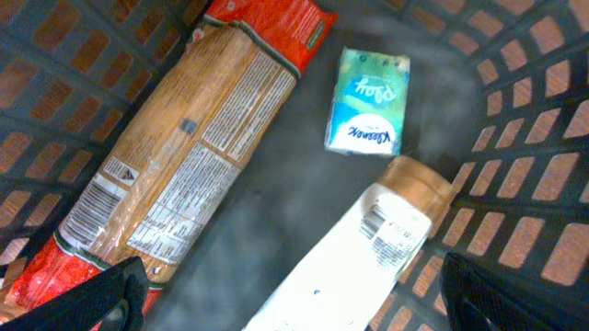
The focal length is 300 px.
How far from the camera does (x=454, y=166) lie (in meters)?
0.24

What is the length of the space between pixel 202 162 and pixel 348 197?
115 mm

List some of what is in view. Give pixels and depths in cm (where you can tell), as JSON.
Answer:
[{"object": "grey mesh basket", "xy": [514, 138]}, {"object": "small green tissue pack", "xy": [367, 101], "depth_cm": 21.8}, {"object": "tan cap", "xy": [417, 182], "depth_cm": 19.6}]

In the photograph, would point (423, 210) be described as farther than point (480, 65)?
No

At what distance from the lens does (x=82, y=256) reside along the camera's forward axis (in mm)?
191

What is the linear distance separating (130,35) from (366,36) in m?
0.18

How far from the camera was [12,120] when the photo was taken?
0.515ft

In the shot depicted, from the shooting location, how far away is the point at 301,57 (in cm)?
23.3

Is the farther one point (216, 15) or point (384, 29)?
point (384, 29)

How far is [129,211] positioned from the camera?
195mm

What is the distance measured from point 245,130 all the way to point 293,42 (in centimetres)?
7.8

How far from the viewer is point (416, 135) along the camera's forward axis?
0.811 feet

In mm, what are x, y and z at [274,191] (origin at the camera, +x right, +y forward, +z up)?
(-18, 248, -21)

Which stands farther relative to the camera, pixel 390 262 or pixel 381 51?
pixel 381 51

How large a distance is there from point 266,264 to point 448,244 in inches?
5.35

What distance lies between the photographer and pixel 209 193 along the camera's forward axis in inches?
8.44

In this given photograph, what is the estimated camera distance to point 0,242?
19.0 cm

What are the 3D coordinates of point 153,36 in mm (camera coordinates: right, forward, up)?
(-101, 210, 92)
